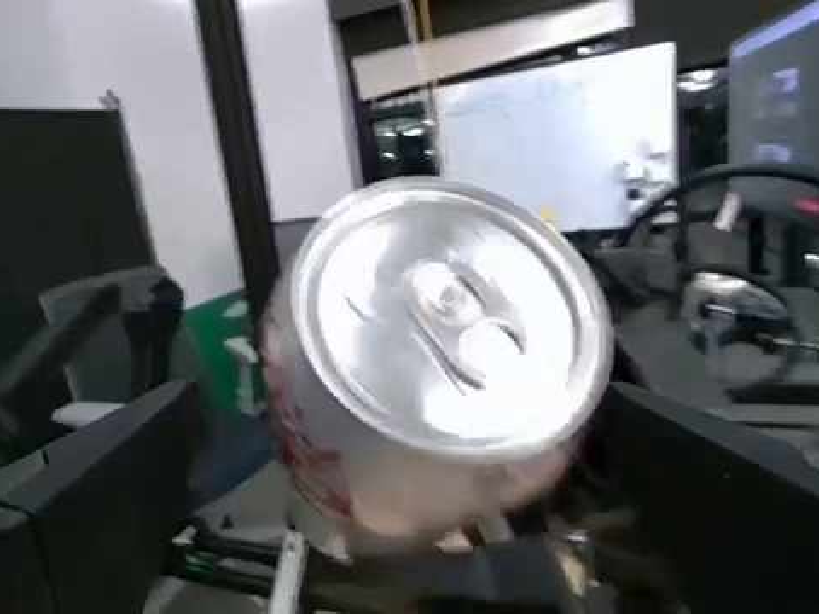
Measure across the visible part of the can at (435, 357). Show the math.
True size ≈ 6.9 cm
Opposite edges: (268, 389), (609, 325)
Size in the image = √((609 - 268)² + (389 - 325)²) = 347 px
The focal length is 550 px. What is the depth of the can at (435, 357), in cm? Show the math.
Distance from the camera = focal length × true size / size in the image = 550 × 6.9 / 347 = 10.9 cm
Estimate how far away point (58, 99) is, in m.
2.37
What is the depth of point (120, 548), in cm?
7.6
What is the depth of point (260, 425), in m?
1.96
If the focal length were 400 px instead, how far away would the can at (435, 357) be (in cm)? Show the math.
Distance from the camera = focal length × true size / size in the image = 400 × 6.9 / 347 = 8.0 cm
